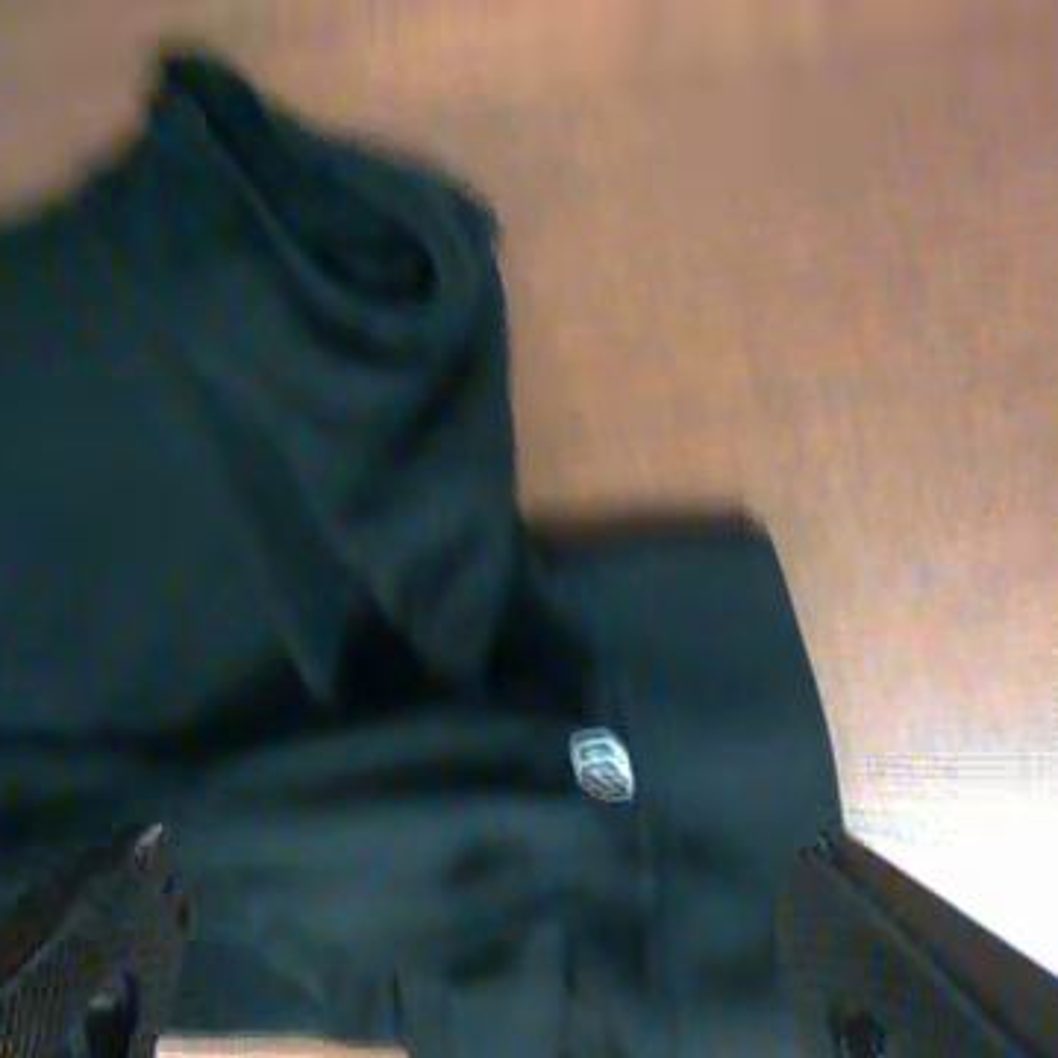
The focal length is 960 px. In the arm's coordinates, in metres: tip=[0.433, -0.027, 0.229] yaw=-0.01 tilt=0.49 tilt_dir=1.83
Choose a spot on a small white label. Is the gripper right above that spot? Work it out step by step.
Small white label: at (601, 762)
Spot straight below the gripper: (577, 664)
Error right in the image: about 0.008 m
Error up in the image: about -0.030 m
Image right, in the arm's axes = (cos(yaw), sin(yaw)) = (cos(-0.01), sin(-0.01)) = (1.000, -0.010)
Image up, in the arm's axes = (-sin(yaw), cos(yaw)) = (0.010, 1.000)
Move = error right * image right + error up * image up = 0.008 * (1.000, -0.010) + (-0.030) * (0.010, 1.000) = (0.008, -0.030) m
Target = tip + move = (0.433, -0.027) + (0.008, -0.030) = (0.441, -0.057) m
Distance to move = sqrt(0.008^2 + (-0.030)^2) = 0.031 m
Lined up (within 0.02 m)? 0.031 >= 0.02, so no
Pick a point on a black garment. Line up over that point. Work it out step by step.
Black garment: at (48, 559)
Spot straight below the gripper: (577, 664)
Error right in the image: about -0.192 m
Error up in the image: about 0.034 m
Image right, in the arm's axes = (cos(yaw), sin(yaw)) = (cos(-0.01), sin(-0.01)) = (1.000, -0.010)
Image up, in the arm's axes = (-sin(yaw), cos(yaw)) = (0.010, 1.000)
Move = error right * image right + error up * image up = -0.192 * (1.000, -0.010) + 0.034 * (0.010, 1.000) = (-0.192, 0.036) m
Target = tip + move = (0.433, -0.027) + (-0.192, 0.036) = (0.241, 0.009) m
Distance to move = sqrt((-0.192)^2 + 0.036^2) = 0.195 m
Already lined up (within 0.02 m)? 0.195 >= 0.02, so no
